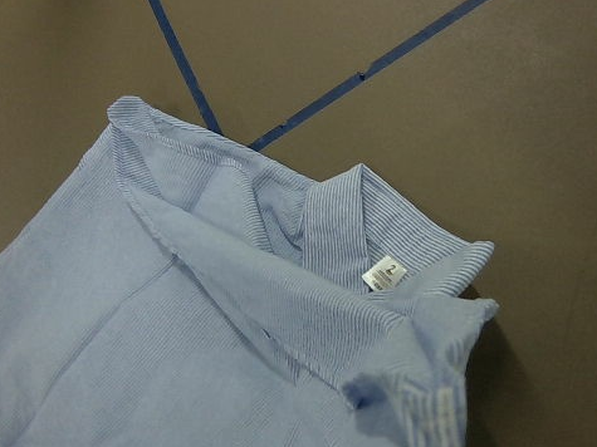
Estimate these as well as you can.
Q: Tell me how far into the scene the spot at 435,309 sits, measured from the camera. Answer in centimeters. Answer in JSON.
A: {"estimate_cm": 31.6}
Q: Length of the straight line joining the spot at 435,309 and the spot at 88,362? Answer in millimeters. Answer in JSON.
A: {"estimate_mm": 289}
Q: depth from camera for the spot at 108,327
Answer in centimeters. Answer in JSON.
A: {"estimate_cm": 47.0}
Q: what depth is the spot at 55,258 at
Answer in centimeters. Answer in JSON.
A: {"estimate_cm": 51.4}
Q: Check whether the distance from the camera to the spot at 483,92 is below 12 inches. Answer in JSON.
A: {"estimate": false}
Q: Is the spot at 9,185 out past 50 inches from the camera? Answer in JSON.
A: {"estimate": false}
